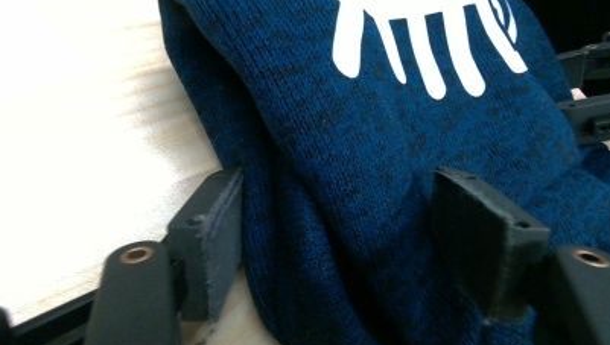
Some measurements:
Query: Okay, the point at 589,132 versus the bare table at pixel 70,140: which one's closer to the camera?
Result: The bare table at pixel 70,140 is closest.
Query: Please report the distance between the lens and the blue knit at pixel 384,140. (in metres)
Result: Its depth is about 0.079 metres.
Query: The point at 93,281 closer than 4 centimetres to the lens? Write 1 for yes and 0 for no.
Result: 0
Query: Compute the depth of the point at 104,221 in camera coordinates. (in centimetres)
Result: Estimated at 9.3 centimetres.
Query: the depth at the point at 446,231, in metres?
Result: Estimated at 0.083 metres.
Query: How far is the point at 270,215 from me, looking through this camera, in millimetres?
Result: 85 millimetres or so.
